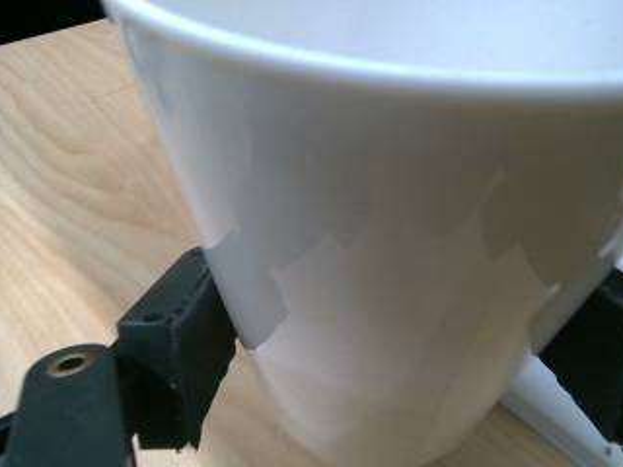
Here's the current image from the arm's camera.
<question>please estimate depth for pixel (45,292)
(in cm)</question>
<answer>22 centimeters</answer>
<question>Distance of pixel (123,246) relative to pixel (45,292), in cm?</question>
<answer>4 centimeters</answer>
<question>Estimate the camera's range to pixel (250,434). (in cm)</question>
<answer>17 centimeters</answer>
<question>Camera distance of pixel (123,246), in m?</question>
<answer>0.24 meters</answer>
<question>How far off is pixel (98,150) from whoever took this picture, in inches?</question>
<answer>12 inches</answer>
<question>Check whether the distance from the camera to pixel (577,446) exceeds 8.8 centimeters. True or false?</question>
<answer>True</answer>
